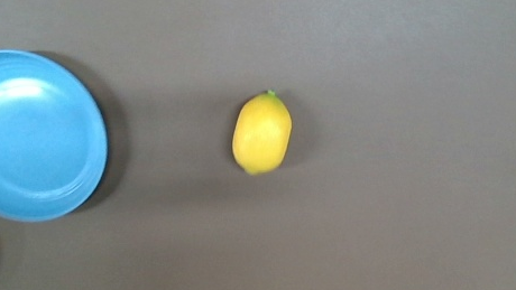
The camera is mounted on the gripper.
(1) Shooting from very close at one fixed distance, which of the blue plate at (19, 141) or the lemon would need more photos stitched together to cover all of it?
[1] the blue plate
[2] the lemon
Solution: [1] the blue plate
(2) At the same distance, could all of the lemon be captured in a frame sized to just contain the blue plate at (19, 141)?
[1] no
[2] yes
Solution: [2] yes
